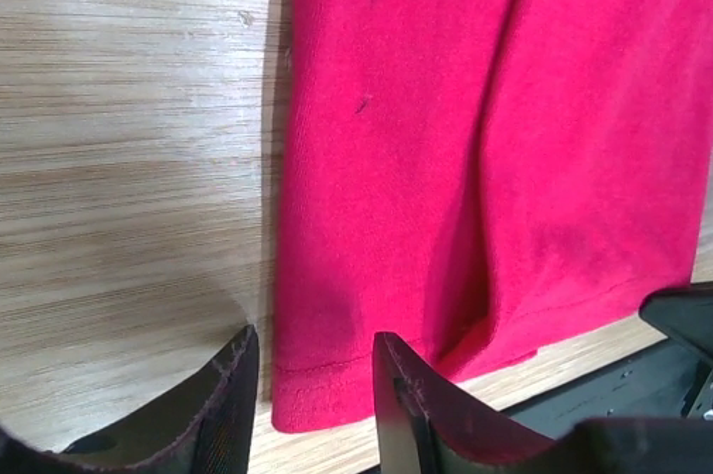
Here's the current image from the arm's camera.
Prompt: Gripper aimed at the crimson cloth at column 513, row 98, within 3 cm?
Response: Nope.

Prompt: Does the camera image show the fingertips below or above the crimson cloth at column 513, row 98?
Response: Below.

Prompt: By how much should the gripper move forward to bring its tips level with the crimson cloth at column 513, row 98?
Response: 0.055 m.

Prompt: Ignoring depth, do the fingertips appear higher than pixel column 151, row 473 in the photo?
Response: Yep.

